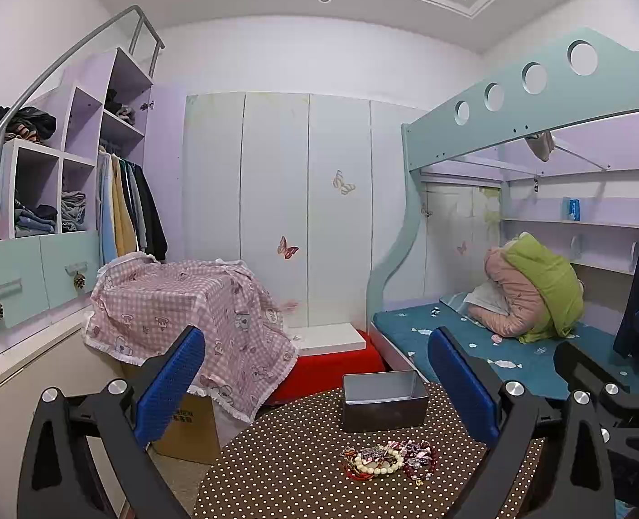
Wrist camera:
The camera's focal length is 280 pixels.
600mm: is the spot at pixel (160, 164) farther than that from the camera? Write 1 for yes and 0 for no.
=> 1
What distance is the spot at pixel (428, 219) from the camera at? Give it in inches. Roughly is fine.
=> 69in
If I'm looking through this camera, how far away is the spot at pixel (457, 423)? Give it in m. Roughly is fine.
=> 0.39m
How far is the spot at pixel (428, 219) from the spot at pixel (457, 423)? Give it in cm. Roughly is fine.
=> 156cm
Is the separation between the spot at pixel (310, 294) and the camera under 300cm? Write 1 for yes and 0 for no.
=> 1
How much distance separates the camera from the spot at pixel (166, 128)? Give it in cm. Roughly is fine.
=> 133cm
